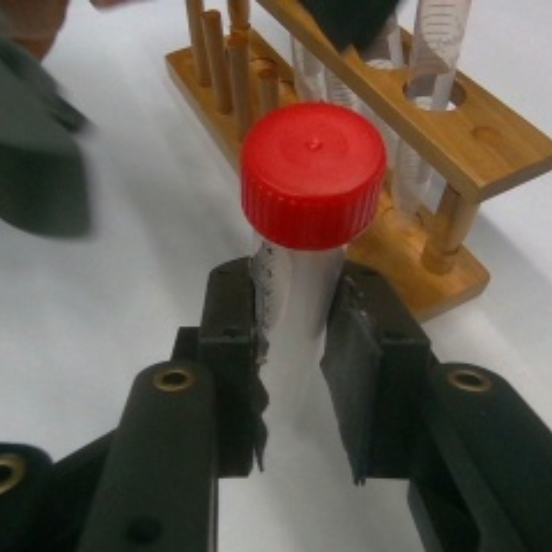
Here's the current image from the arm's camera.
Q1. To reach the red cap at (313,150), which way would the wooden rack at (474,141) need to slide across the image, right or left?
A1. left

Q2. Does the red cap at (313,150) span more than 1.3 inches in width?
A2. nope

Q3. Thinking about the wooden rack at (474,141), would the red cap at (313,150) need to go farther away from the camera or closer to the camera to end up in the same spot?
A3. farther

